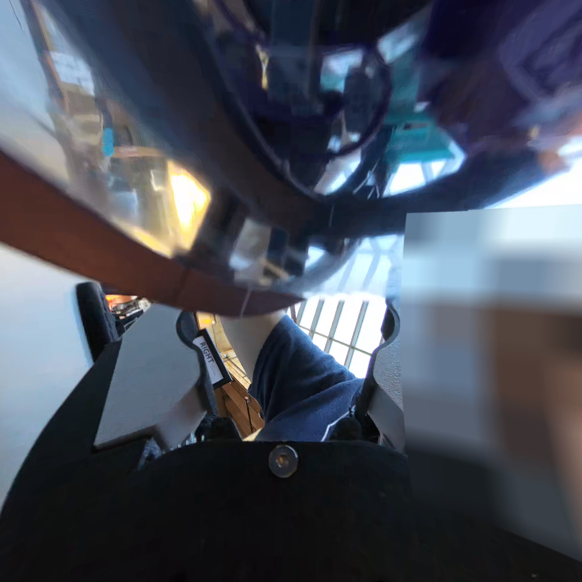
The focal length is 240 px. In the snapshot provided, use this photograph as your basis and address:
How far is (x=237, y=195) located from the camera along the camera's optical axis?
0.123 ft

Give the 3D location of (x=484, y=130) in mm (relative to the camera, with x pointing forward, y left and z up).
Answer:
(61, -49, 40)

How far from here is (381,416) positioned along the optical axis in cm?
6.9

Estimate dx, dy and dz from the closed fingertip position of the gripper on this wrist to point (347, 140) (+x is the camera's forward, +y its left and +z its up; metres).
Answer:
(-0.112, -0.010, 0.010)

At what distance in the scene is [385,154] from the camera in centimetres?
9.8

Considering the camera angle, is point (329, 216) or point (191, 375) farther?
point (191, 375)

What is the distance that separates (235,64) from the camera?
3.0cm

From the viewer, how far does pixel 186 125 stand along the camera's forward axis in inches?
1.21

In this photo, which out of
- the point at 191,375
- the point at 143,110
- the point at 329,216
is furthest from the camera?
the point at 191,375

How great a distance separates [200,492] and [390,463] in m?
0.037

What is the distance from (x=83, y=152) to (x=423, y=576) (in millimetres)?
76

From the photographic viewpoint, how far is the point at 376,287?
0.268 ft

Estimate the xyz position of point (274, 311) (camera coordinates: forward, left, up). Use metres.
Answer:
(0.060, 0.004, -0.005)

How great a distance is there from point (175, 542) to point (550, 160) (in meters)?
0.116

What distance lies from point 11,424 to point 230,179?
0.126 metres

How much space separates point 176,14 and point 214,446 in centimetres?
6.8

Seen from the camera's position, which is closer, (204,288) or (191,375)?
(204,288)

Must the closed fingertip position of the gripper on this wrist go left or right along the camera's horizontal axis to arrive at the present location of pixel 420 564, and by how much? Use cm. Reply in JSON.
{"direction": "right", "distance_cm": 2.1}

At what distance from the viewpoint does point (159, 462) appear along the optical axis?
0.050 metres

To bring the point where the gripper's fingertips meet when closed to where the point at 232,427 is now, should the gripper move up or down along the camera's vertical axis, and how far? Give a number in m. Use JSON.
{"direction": "down", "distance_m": 0.047}

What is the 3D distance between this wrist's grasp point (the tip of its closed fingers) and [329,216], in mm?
104

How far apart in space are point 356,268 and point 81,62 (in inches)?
2.51

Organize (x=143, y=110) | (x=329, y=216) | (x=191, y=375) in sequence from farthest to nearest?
1. (x=191, y=375)
2. (x=329, y=216)
3. (x=143, y=110)

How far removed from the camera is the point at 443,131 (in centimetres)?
6.4

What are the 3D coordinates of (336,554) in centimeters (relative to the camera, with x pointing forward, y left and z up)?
(3.9, -0.7, -4.2)

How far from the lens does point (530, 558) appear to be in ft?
0.135

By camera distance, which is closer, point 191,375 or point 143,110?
point 143,110
